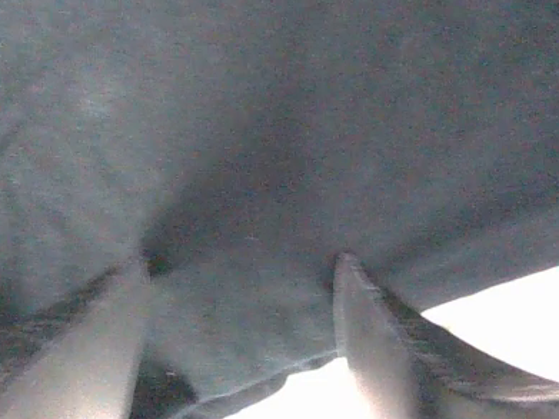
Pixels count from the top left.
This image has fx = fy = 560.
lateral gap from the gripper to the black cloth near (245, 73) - 0.2 cm right.
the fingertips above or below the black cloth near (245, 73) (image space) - Below.
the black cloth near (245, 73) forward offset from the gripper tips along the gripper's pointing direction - 2.0 cm.
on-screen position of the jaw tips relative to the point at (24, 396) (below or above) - Above.
